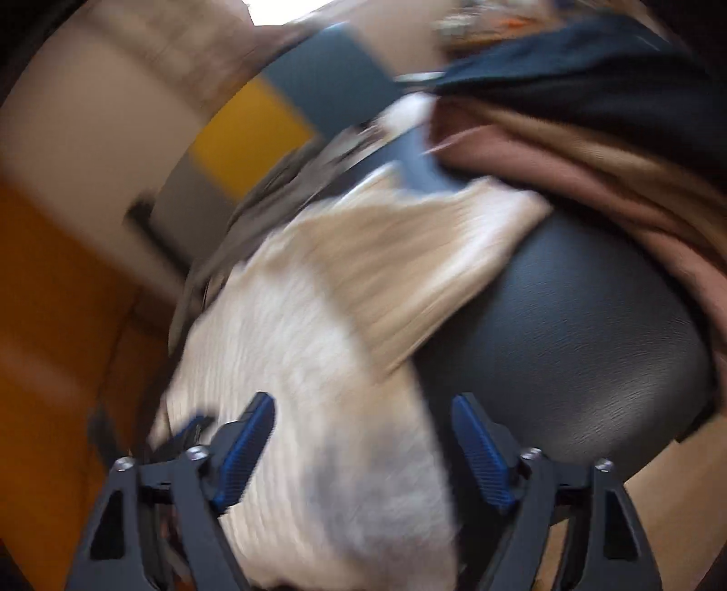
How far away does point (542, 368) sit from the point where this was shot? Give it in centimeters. 12.6
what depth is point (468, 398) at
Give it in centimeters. 10.3
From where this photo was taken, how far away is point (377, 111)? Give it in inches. 30.7
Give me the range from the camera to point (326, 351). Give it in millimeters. 230
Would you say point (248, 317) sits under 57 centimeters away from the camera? Yes
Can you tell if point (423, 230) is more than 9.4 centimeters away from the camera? Yes
